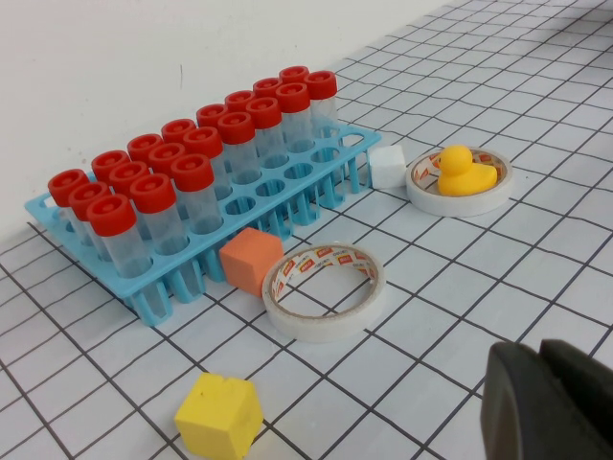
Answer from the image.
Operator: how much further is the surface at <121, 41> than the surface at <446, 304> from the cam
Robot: By about 195 mm.
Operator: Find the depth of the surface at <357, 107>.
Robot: 713 mm from the camera.
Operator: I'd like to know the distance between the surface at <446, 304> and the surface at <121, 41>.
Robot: Looks like 432 mm.
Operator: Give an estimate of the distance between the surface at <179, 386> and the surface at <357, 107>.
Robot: ~438 mm
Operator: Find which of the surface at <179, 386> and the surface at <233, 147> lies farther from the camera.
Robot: It would be the surface at <233, 147>.
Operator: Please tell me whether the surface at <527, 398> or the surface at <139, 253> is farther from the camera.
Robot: The surface at <139, 253>.
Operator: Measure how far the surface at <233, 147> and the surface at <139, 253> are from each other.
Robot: That's roughly 121 mm.
